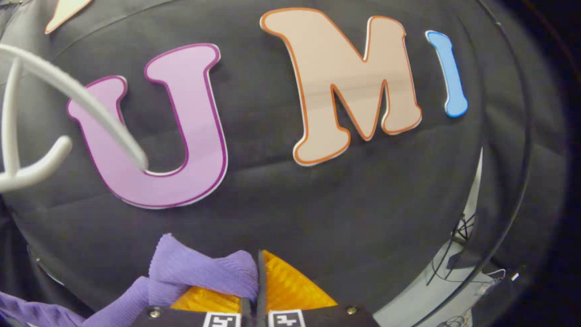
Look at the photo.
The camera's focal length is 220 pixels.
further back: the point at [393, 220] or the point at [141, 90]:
The point at [393, 220].
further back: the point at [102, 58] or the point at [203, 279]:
The point at [102, 58].
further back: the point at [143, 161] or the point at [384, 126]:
The point at [384, 126].
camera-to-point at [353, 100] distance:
34 cm.
